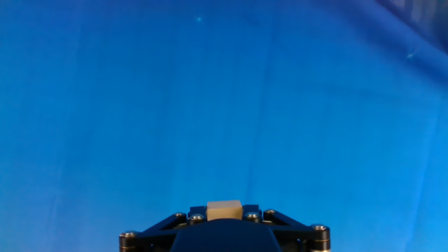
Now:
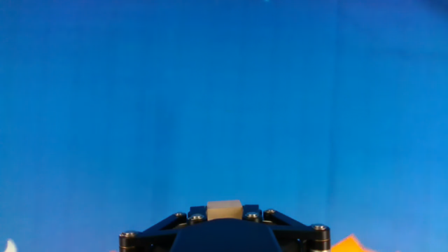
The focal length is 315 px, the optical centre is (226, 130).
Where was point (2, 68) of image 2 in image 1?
out of view
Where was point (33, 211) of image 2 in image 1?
out of view
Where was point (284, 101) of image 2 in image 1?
[209, 128]
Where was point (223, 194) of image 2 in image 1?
[134, 216]
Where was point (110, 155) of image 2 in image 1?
[20, 164]
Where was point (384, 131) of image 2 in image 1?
[306, 170]
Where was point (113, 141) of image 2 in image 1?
[25, 150]
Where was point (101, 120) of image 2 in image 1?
[14, 126]
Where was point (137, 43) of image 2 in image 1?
[62, 50]
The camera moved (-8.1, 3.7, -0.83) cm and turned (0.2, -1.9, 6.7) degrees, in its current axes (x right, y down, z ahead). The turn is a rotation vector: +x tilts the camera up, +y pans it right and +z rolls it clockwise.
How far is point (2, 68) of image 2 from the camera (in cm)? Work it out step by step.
Same point in image 1: out of view, so can't triangulate
Estimated depth ≈ 38.5 cm
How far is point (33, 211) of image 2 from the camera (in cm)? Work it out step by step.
Same point in image 1: out of view, so can't triangulate
Estimated depth ≈ 38.4 cm
